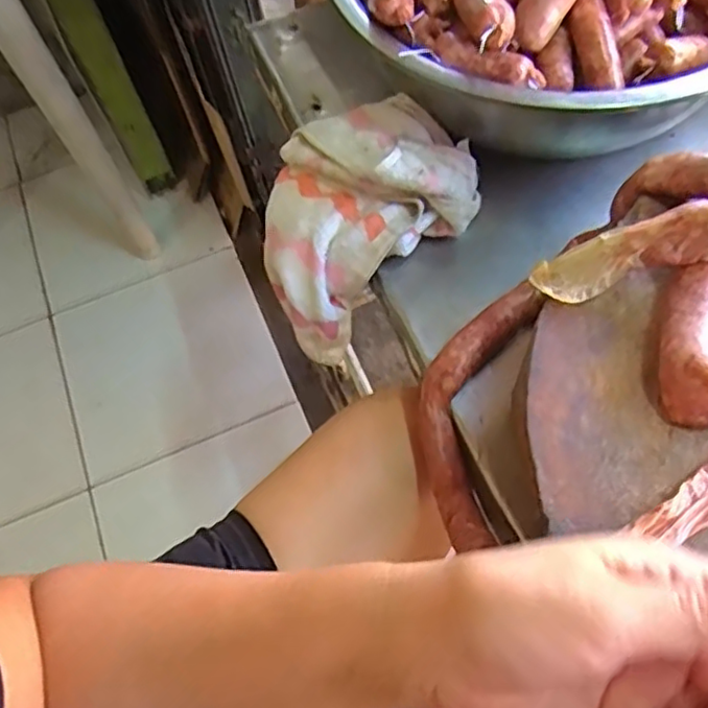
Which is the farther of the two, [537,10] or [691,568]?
[537,10]

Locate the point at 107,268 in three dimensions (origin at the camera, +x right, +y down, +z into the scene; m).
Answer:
(-0.505, -0.174, 1.375)

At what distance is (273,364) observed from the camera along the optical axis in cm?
120.1

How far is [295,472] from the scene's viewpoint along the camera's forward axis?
50.5cm

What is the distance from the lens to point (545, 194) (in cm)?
60.1

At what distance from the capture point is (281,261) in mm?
548

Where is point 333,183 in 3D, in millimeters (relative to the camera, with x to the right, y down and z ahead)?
(-16, -133, 525)

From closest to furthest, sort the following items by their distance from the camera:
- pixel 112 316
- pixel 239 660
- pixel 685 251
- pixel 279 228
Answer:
pixel 239 660 < pixel 685 251 < pixel 279 228 < pixel 112 316

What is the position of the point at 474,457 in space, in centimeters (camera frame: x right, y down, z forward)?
(8.4, 7.3, 46.9)

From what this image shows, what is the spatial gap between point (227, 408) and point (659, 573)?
1.021 metres

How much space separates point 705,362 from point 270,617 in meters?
0.247

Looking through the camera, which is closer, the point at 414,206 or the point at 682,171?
the point at 682,171

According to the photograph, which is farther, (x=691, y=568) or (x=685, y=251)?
(x=685, y=251)

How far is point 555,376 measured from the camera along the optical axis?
38.0 cm

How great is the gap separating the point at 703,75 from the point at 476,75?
0.152 meters

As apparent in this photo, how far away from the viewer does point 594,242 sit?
1.321 feet

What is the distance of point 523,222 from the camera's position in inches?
24.08

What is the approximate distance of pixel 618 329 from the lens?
0.387 metres

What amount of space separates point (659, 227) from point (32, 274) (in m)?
1.311

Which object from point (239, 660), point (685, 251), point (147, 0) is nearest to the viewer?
point (239, 660)

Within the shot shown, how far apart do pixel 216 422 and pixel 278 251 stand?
70.5 centimetres

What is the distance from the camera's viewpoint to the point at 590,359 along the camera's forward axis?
0.384 meters

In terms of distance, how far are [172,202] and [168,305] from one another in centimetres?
22.5
